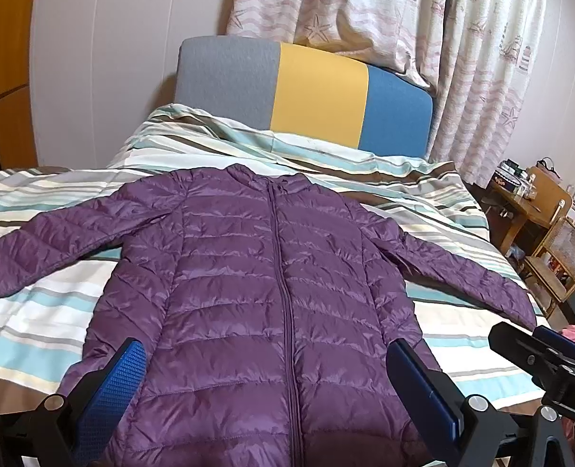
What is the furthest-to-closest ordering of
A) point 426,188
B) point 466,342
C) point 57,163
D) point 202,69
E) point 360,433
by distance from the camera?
1. point 57,163
2. point 426,188
3. point 202,69
4. point 466,342
5. point 360,433

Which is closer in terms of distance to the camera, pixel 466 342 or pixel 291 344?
pixel 291 344

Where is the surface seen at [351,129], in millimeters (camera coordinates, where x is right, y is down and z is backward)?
(267, -434, -1154)

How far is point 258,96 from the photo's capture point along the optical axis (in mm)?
1030

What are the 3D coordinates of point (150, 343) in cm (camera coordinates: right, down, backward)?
(-13.9, 11.0, -26.1)

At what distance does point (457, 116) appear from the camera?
123.7 cm

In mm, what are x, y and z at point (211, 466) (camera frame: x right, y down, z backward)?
(-60, 190, -180)

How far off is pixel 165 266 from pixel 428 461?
1.285 feet

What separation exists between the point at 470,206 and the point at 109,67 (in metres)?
1.733

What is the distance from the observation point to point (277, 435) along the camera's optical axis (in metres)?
0.212

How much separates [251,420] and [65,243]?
0.349m

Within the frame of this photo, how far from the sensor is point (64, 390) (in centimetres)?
17.9

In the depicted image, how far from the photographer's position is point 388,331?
37.8 centimetres

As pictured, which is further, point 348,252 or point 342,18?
point 342,18

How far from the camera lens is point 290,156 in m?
1.056

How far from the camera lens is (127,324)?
0.865ft

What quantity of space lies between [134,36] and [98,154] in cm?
67.8

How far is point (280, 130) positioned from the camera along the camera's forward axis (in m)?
1.095

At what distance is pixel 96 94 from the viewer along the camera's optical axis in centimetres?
115.0

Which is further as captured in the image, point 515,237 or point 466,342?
point 515,237

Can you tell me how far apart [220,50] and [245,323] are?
104.3 cm

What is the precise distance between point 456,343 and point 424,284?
132mm

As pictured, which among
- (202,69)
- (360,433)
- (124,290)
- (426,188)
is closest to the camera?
(360,433)
